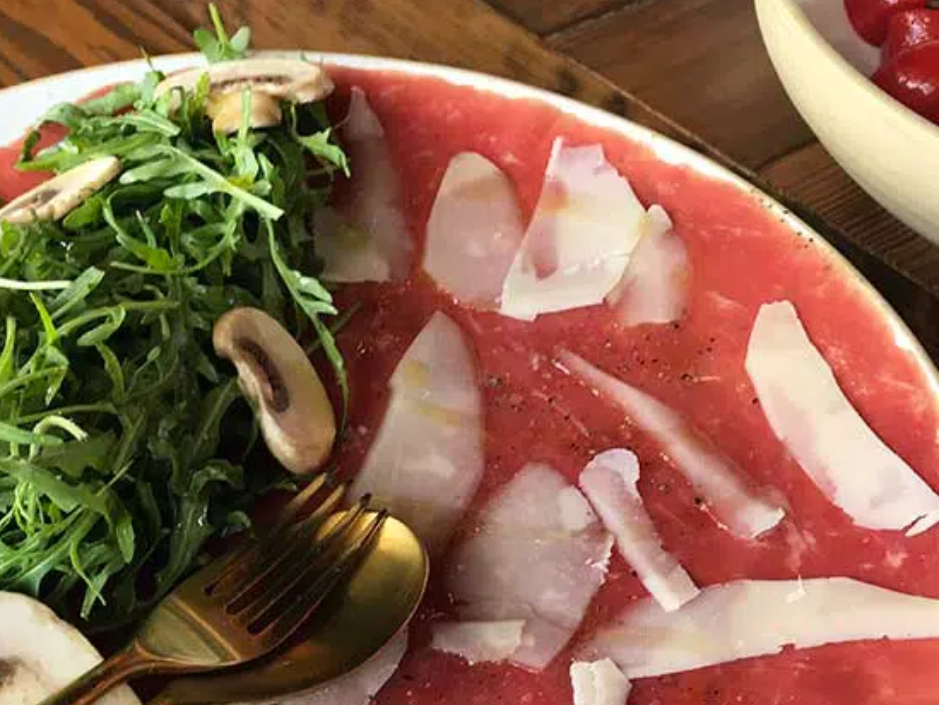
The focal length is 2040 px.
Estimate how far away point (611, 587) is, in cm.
45.1
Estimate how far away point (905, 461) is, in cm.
45.9
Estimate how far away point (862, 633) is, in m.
0.431
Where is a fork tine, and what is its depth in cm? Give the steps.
Location: (300, 568)
Opposite edges: (238, 620), (370, 512)
Size in the image = sqrt((370 - 238)**2 + (620 - 512)**2) = 171 px
Physical size ~ 3.7 cm
Distance from the camera = focal length * physical size / size in the image = 2040 * 3.7 / 171 = 44.1 cm
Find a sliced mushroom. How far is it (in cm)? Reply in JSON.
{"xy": [11, 681], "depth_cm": 41.8}
